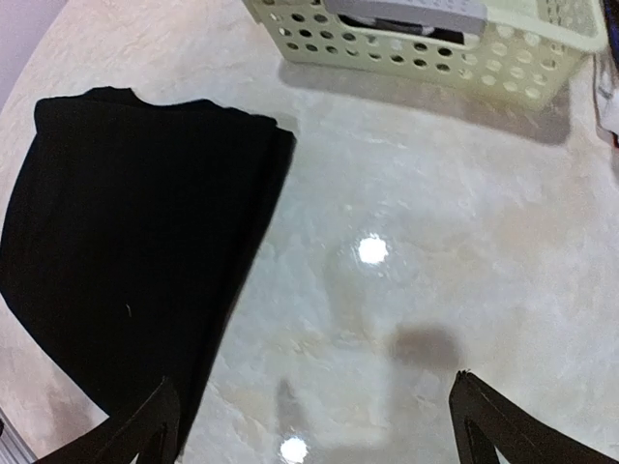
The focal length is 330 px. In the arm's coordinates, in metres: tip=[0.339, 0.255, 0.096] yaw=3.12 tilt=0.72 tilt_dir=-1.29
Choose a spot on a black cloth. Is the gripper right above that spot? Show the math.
Black cloth: pixel (142, 203)
Going straight down, the gripper lands at: (353, 360)
Gap right in the image: about -0.137 m
Gap up in the image: about 0.100 m
Image right, in the arm's axes = (cos(yaw), sin(yaw)) = (cos(3.12), sin(3.12)) = (-1.000, 0.022)
Image up, in the arm's axes = (-sin(yaw), cos(yaw)) = (-0.022, -1.000)
Move = gap right * image right + gap up * image up = -0.137 * (-1.000, 0.022) + 0.100 * (-0.022, -1.000) = (0.135, -0.103) m
Goal = tip + move = (0.339, 0.255) + (0.135, -0.103) = (0.474, 0.152) m
Length of the move = sqrt(0.135^2 + (-0.103)^2) = 0.170 m
Lined up (within 0.02 m)? 0.170 >= 0.02, so no
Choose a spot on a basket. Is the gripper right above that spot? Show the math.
Basket: pixel (529, 45)
Going straight down, the gripper lands at: (353, 360)
Gap right in the image: about 0.110 m
Gap up in the image: about 0.146 m
Image right, in the arm's axes = (cos(yaw), sin(yaw)) = (cos(3.12), sin(3.12)) = (-1.000, 0.022)
Image up, in the arm's axes = (-sin(yaw), cos(yaw)) = (-0.022, -1.000)
Move = gap right * image right + gap up * image up = 0.110 * (-1.000, 0.022) + 0.146 * (-0.022, -1.000) = (-0.113, -0.144) m
Goal = tip + move = (0.339, 0.255) + (-0.113, -0.144) = (0.226, 0.111) m
Length of the move = sqrt((-0.113)^2 + (-0.144)^2) = 0.183 m
Lined up (within 0.02 m)? 0.183 >= 0.02, so no
